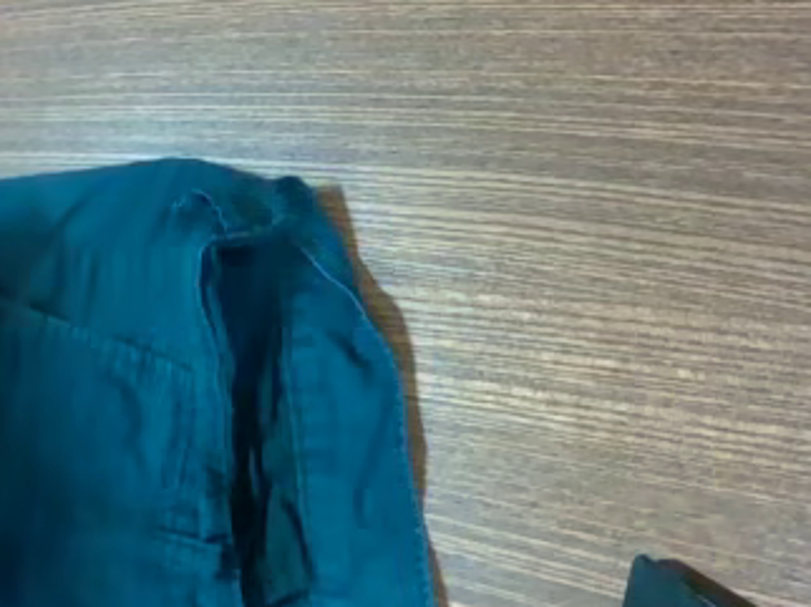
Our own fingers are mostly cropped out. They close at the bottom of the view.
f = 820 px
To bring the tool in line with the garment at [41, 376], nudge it left.
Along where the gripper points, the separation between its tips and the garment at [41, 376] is 0.198 m.
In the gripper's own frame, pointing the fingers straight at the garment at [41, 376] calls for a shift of 0.102 m to the left and 0.087 m down.
